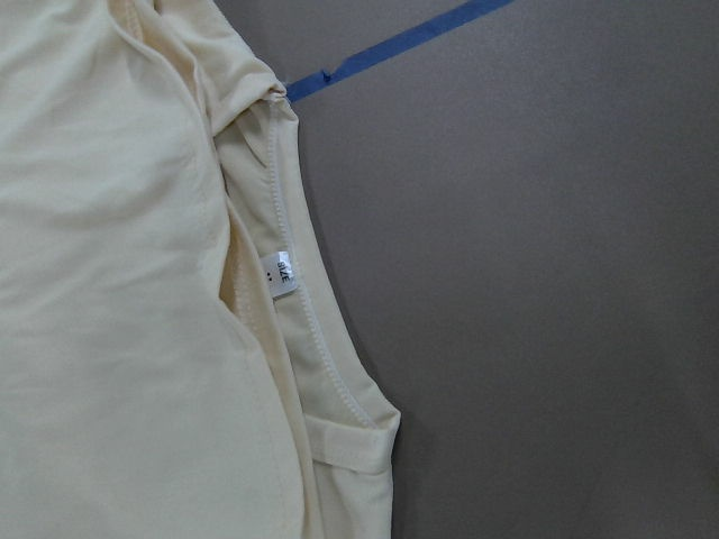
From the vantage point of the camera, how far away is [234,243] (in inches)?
9.88

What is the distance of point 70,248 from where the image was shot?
0.277m

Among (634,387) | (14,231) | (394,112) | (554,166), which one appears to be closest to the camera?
(634,387)

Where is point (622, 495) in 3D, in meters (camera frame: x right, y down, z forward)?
(0.104, 0.090, 0.205)

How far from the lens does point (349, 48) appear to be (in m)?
0.266

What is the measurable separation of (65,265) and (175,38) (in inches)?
5.32

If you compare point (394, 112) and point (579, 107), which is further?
point (394, 112)

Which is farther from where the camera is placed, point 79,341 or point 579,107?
point 79,341

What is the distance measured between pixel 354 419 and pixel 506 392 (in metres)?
0.067

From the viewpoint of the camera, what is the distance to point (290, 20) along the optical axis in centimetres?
27.7

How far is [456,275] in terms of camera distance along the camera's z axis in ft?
0.770

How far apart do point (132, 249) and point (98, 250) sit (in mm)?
20

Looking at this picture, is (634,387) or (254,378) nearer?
(634,387)

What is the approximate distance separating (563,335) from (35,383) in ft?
0.849

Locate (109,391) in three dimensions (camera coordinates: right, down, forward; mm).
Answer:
(-124, 61, 257)

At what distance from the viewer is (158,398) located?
251mm

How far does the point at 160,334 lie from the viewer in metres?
0.257

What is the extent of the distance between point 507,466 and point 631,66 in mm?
184

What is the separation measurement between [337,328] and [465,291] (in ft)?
0.200

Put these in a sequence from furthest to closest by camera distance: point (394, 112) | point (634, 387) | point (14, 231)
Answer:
point (14, 231), point (394, 112), point (634, 387)

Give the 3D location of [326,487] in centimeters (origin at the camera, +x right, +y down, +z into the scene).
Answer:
(-1.5, 9.7, 23.0)

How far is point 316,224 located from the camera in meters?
0.255

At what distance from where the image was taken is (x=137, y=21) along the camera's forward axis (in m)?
0.287
